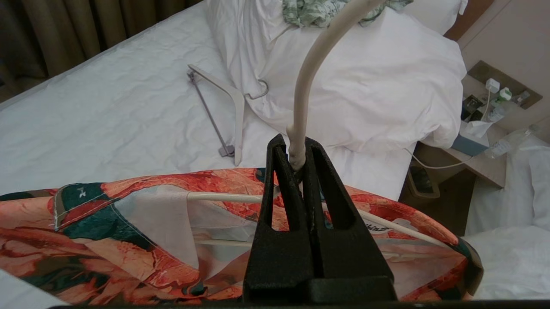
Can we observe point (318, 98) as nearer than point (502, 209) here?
Yes

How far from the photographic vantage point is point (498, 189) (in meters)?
1.347

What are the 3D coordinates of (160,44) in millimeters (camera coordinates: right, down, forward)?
(-458, -442, 1098)

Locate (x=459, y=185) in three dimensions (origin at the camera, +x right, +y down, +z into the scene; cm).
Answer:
(104.6, 17.2, 156.6)

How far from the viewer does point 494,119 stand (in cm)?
147.1

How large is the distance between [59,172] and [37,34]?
1012 millimetres

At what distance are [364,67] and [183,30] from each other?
0.772m

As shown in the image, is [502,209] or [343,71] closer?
[343,71]

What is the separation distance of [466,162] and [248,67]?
3.758ft

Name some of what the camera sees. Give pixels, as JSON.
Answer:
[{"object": "thicker flat hanger", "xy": [238, 107]}, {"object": "cream wire hanger", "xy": [300, 107]}]

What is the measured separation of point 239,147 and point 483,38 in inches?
52.19

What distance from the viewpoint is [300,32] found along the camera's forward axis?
0.883 metres

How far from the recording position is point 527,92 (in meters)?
1.408

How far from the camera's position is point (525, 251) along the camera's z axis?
950 mm

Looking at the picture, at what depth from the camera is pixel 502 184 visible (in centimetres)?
133.2

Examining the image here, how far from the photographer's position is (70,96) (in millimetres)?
873

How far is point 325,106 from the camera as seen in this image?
92.0cm

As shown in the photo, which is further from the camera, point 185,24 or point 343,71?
point 185,24
